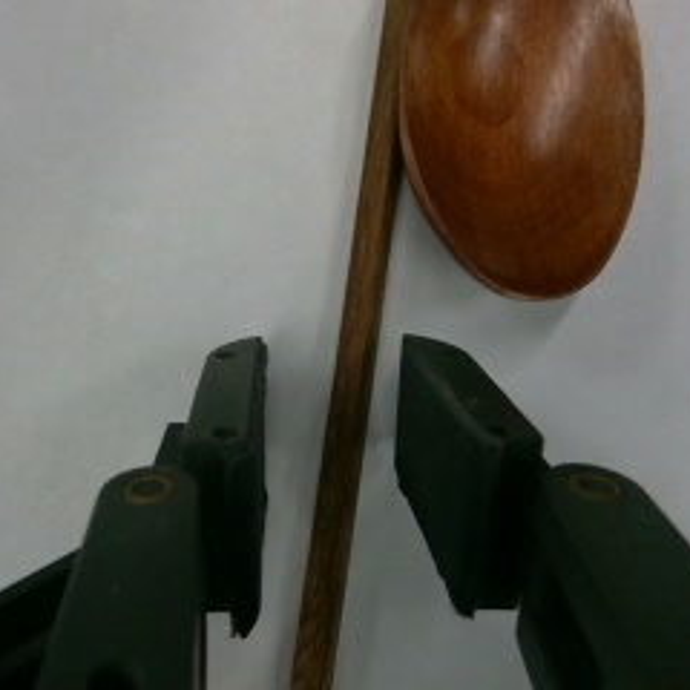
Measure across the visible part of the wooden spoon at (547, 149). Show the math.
True size ≈ 3.9 cm
Endpoints: (403, 149), (639, 149)
Size in pixels = 639 - 403 = 236 px
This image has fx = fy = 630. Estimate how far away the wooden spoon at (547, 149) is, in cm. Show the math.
Distance = focal length × true size / size in pixels = 630 × 3.9 / 236 = 10.4 cm
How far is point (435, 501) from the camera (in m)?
0.084
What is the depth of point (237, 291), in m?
0.115
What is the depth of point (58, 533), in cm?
11.6
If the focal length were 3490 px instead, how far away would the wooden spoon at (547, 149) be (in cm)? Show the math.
Distance = focal length × true size / size in pixels = 3490 × 3.9 / 236 = 57.7 cm
